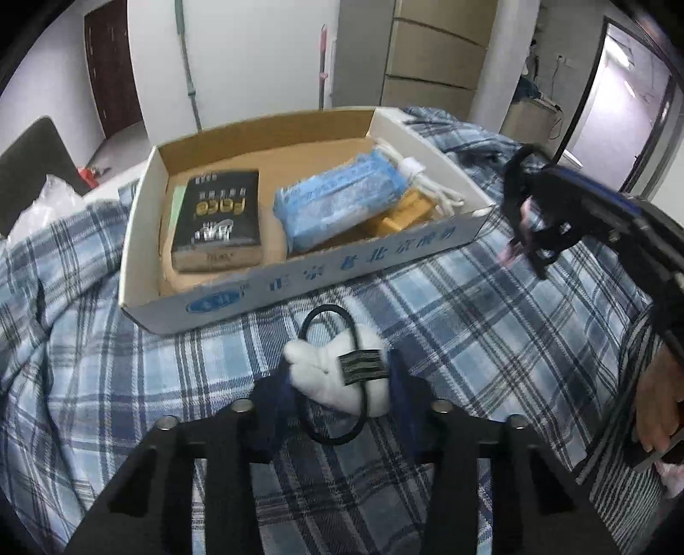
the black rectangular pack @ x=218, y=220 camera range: 12.2 cm
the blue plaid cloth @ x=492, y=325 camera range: 15.4 cm
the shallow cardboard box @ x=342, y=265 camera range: 14.1 cm
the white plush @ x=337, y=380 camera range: 10.4 cm
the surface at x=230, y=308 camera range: 13.1 cm
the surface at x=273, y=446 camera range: 6.5 cm
